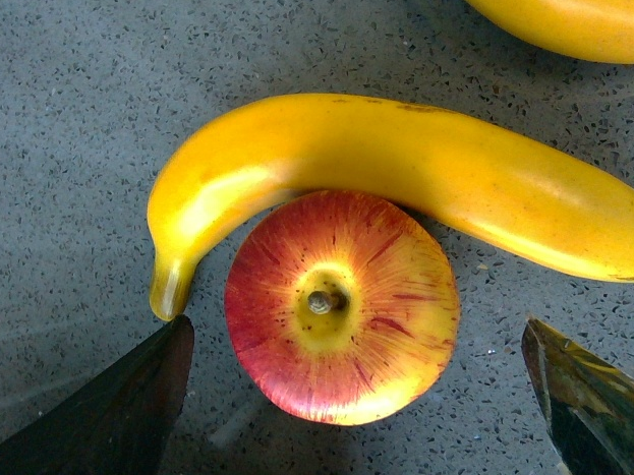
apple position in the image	(x=338, y=305)
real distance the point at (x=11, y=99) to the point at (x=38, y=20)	4.3 cm
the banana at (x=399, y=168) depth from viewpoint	12.6 cm
